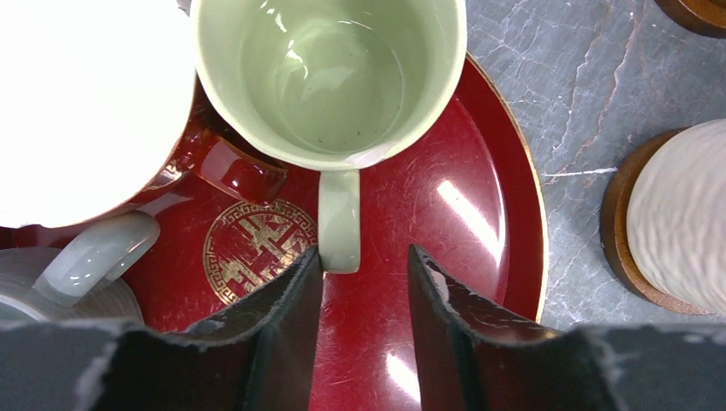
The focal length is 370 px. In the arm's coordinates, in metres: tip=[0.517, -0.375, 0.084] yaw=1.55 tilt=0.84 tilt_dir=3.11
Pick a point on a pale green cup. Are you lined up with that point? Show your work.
Pale green cup: pixel (329, 73)
Going straight down, the gripper lands at: (364, 252)
Gap right in the picture ≈ -0.013 m
Gap up in the picture ≈ 0.072 m
Picture right, in the arm's axes = (cos(yaw), sin(yaw)) = (cos(1.55), sin(1.55)) = (0.021, 1.000)
Picture up, in the arm's axes = (-sin(yaw), cos(yaw)) = (-1.000, 0.021)
Move = gap right × picture right + gap up × picture up = -0.013 × (0.021, 1.000) + 0.072 × (-1.000, 0.021) = (-0.072, -0.011) m
Target = tip + move = (0.517, -0.375) + (-0.072, -0.011) = (0.445, -0.386) m
Length of the move = √((-0.072)² + (-0.011)²) = 0.073 m
Lined up (within 0.02 m)? 0.073 ≥ 0.02, so no
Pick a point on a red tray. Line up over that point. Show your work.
Red tray: pixel (452, 199)
Going straight down, the gripper lands at: (364, 252)
Gap right in the picture ≈ 0.050 m
Gap up in the picture ≈ 0.020 m
Picture right, in the arm's axes = (cos(yaw), sin(yaw)) = (cos(1.55), sin(1.55)) = (0.021, 1.000)
Picture up, in the arm's axes = (-sin(yaw), cos(yaw)) = (-1.000, 0.021)
Move = gap right × picture right + gap up × picture up = 0.050 × (0.021, 1.000) + 0.020 × (-1.000, 0.021) = (-0.019, 0.050) m
Target = tip + move = (0.517, -0.375) + (-0.019, 0.050) = (0.498, -0.325) m
Length of the move = √((-0.019)² + 0.050²) = 0.053 m
Lined up before moving (within 0.02 m)? 0.053 ≥ 0.02, so no
